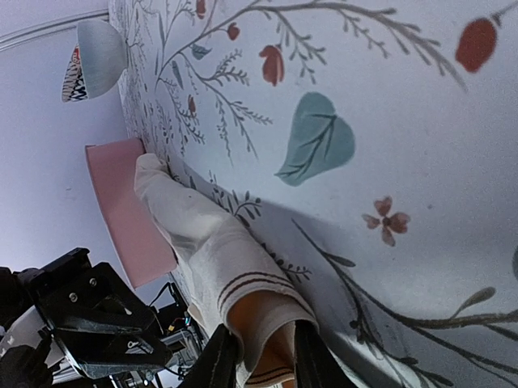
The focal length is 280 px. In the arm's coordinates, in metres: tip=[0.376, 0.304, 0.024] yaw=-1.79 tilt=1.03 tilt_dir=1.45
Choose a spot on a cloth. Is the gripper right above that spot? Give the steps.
Cloth: at (239, 290)
Where the gripper would land: (269, 330)
Gap right in the image ≈ -0.008 m
Gap up in the image ≈ 0.021 m
Image right, in the arm's axes = (cos(yaw), sin(yaw)) = (cos(-1.79), sin(-1.79)) = (-0.217, -0.976)
Image up, in the arm's axes = (-sin(yaw), cos(yaw)) = (0.976, -0.217)
Move = gap right · image right + gap up · image up = -0.008 · (-0.217, -0.976) + 0.021 · (0.976, -0.217) = (0.022, 0.003) m
Target = tip + move = (0.376, 0.304) + (0.022, 0.003) = (0.398, 0.307) m
Length of the move = √(0.022² + 0.003²) = 0.022 m
Lined up (within 0.02 m)? 0.022 ≥ 0.02, so no
